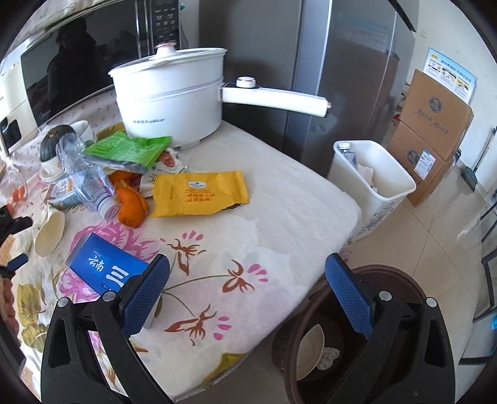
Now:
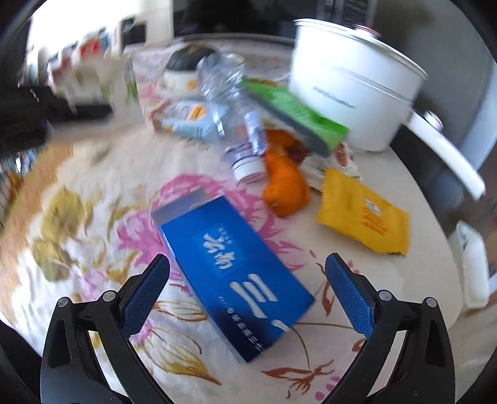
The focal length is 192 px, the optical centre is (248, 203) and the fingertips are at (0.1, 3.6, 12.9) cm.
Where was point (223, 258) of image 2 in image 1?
[99, 265]
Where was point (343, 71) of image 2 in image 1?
[144, 99]
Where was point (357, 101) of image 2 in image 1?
[163, 114]
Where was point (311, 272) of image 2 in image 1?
[165, 251]
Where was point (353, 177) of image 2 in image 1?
[180, 171]
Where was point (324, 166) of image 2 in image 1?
[156, 176]
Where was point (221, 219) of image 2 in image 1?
[92, 245]
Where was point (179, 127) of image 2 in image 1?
[63, 201]
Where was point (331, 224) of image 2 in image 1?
[162, 215]
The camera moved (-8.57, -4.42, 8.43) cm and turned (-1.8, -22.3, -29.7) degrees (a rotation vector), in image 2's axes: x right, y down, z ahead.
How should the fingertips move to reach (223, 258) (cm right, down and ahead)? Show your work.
Same point in image 1: (99, 265)
Lens distortion: too large to triangulate
Estimated depth ≈ 11.7 cm
Right of the camera ≈ -1.6 cm
Down from the camera ≈ 3.5 cm
From the fingertips = (right, down, depth) − fingertips = (-1.6, 3.5, 11.7) − (0.1, 3.6, 12.9) = (-1.7, -0.1, -1.2) cm
If I closed now, would that point be between the fingertips? yes
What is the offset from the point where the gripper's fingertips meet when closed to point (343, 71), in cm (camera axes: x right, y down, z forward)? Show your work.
Same point in image 1: (144, 99)
Lens distortion: too large to triangulate
Estimated depth ≈ 17.9 cm
Right of the camera ≈ 12.2 cm
Down from the camera ≈ -16.8 cm
From the fingertips = (right, down, depth) − fingertips = (12.2, -16.8, 17.9) − (0.1, 3.6, 12.9) = (12.1, -20.4, 5.0) cm
If I closed now, would that point be between the fingertips? no
